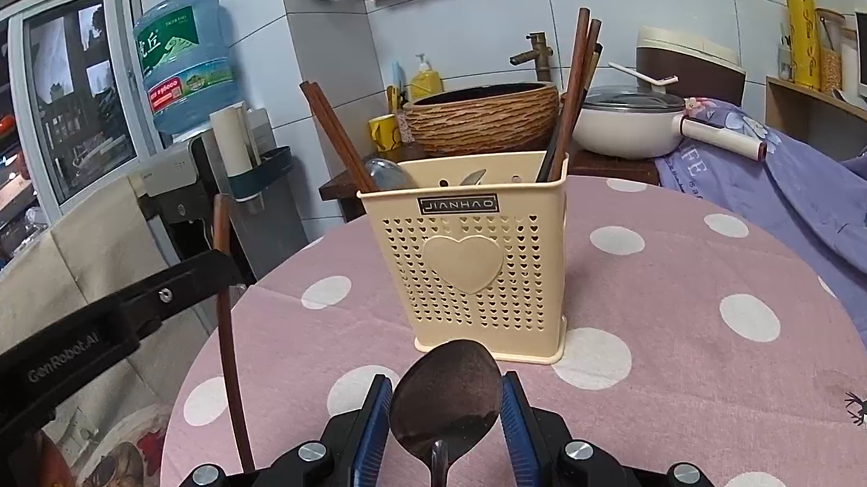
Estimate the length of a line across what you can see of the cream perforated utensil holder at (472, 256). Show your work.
Actual span ≈ 13.2 cm
Edge pixels: (383, 256), (564, 257)
Span in pixels = √((564 - 383)² + (257 - 256)²) = 181 px
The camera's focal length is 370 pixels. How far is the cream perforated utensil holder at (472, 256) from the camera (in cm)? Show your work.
Depth = focal length × actual span / span in pixels = 370 × 13.2 / 181 = 27.0 cm
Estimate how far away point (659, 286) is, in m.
0.334
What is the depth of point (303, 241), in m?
1.076
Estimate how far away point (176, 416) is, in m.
0.303
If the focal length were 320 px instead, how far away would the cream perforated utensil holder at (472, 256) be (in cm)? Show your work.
Depth = focal length × actual span / span in pixels = 320 × 13.2 / 181 = 23.3 cm
